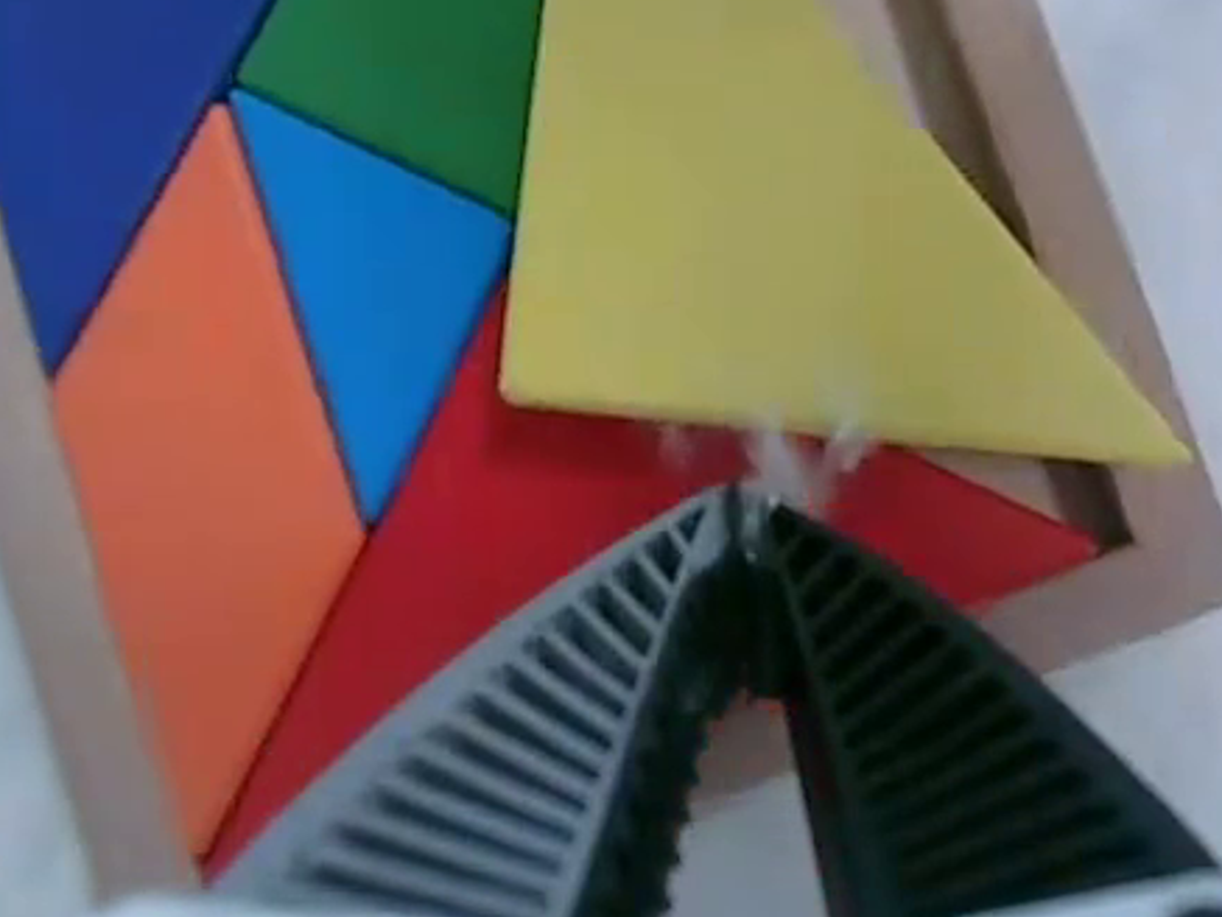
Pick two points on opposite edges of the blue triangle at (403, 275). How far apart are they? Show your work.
True size ≈ 2.0 cm
Endpoints: (298, 309), (506, 243)
Size in pixels = √((506 − 298)² + (309 − 243)²) = 218 px
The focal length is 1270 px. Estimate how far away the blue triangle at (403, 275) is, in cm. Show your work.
Distance = focal length × true size ÷ size in pixels = 1270 × 2.0 ÷ 218 = 11.7 cm
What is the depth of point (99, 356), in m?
0.12
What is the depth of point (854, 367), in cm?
12.2
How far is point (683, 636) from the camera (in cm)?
10.8
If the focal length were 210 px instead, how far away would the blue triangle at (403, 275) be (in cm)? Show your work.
Distance = focal length × true size ÷ size in pixels = 210 × 2.0 ÷ 218 = 1.9 cm
